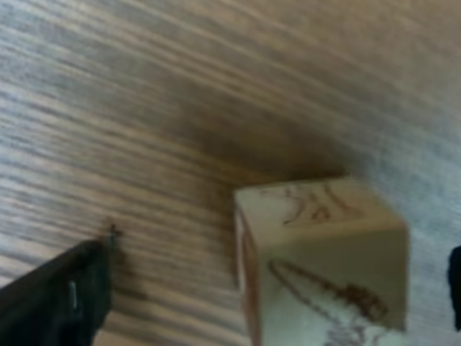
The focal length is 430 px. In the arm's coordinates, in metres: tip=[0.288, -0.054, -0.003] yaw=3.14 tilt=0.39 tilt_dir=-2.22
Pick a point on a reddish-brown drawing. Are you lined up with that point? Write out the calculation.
Reddish-brown drawing: pixel (318, 207)
Where the gripper would land: (279, 262)
Offset right in the image ~ 0.007 m
Offset up in the image ~ 0.015 m
Image right, in the arm's axes = (cos(yaw), sin(yaw)) = (cos(3.14), sin(3.14)) = (-1.000, 0.002)
Image up, in the arm's axes = (-sin(yaw), cos(yaw)) = (-0.002, -1.000)
Move = offset right * image right + offset up * image up = 0.007 * (-1.000, 0.002) + 0.015 * (-0.002, -1.000) = (-0.007, -0.015) m
New position = tip + move = (0.288, -0.054) + (-0.007, -0.015) = (0.281, -0.069) m
Length of the move = sqrt((-0.007)**2 + (-0.015)**2) = 0.017 m
Lined up (within 0.02 m)? 0.017 < 0.02, so yes
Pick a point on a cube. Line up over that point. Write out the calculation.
Cube: pixel (322, 235)
Where the gripper would land: (279, 262)
Offset right in the image ~ 0.003 m
Offset up in the image ~ 0.015 m
Image right, in the arm's axes = (cos(yaw), sin(yaw)) = (cos(3.14), sin(3.14)) = (-1.000, 0.002)
Image up, in the arm's axes = (-sin(yaw), cos(yaw)) = (-0.002, -1.000)
Move = offset right * image right + offset up * image up = 0.003 * (-1.000, 0.002) + 0.015 * (-0.002, -1.000) = (-0.003, -0.015) m
New position = tip + move = (0.288, -0.054) + (-0.003, -0.015) = (0.285, -0.069) m
Length of the move = sqrt((-0.003)**2 + (-0.015)**2) = 0.015 m
Lined up already (within 0.02 m)? 0.015 < 0.02, so yes
